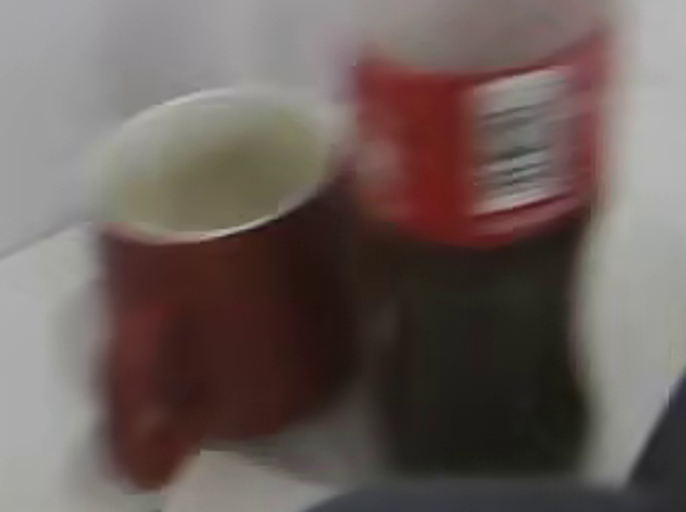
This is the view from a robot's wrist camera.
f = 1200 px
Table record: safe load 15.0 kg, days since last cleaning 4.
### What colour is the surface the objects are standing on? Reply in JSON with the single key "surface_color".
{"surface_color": "white"}

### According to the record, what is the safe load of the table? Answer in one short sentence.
The safe load of the table is 15.0 kg.

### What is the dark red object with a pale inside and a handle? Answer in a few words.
A mug

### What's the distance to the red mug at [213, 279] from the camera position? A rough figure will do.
33 centimetres

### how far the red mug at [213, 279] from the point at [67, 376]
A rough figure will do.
10 centimetres

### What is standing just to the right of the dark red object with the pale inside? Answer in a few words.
A bottle of dark drink

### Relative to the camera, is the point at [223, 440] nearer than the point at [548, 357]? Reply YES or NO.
NO

